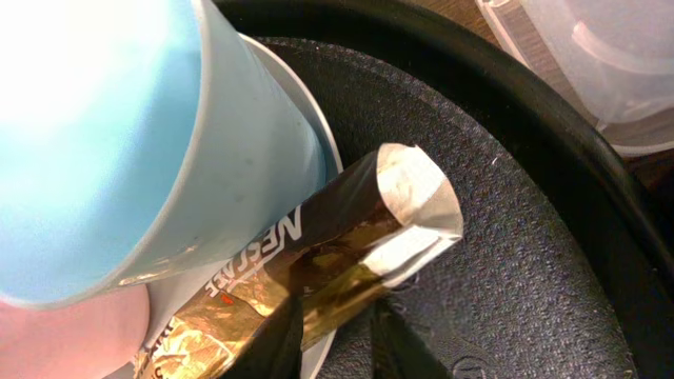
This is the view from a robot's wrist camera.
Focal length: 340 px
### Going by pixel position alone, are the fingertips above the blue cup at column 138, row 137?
Nope

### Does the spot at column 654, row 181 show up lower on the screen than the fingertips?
Nope

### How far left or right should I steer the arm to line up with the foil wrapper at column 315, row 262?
Left: 0.005 meters

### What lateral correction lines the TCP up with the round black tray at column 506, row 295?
Right: 0.059 meters

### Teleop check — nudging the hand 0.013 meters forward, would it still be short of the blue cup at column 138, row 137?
Yep

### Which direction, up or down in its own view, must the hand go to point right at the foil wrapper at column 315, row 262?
Up

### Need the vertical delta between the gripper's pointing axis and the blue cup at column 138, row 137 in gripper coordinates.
Up: 0.043 meters

